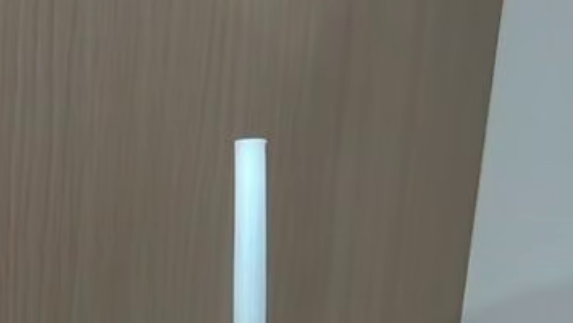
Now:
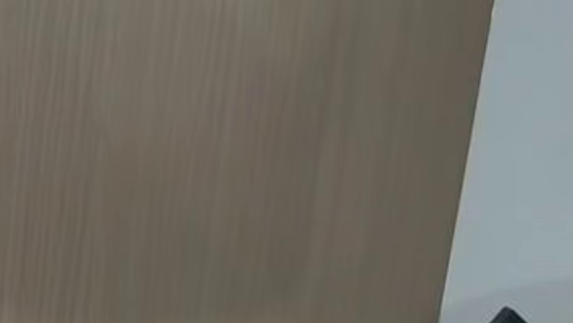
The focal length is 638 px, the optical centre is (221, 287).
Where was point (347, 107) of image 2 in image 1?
[362, 104]
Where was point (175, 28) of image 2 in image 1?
[165, 24]
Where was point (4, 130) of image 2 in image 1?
out of view
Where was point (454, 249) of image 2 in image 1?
[472, 249]
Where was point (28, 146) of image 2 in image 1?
out of view
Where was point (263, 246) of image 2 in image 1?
[280, 275]
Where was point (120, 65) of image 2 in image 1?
[101, 76]
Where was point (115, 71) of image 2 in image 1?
[96, 85]
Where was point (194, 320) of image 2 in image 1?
out of view
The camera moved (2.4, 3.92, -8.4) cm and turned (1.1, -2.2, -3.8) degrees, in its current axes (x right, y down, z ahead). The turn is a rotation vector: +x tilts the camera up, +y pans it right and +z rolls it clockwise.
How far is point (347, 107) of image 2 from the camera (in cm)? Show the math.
Match in image 1: (362, 104)
Lens distortion: small
Corrected for the turn = (362, 104) rotated by (-1.1, 2.2, 3.8) degrees = (399, 126)
Parallax in x = 399 − 347 = 52 px
Pixels from centre = 399 − 221 = 178 px
Depth = (focal length × move right − pixels from centre × move ahead) / parallax = (638 × 2.4 − 178 × (-8.4)) / 52 = (1531.2 − (-1495.2)) / 52 = 3026.4 / 52 = 58.2 cm
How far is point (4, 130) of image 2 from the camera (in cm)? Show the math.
Match in image 1: out of view, so can't triangulate
Depth ≈ 35.9 cm
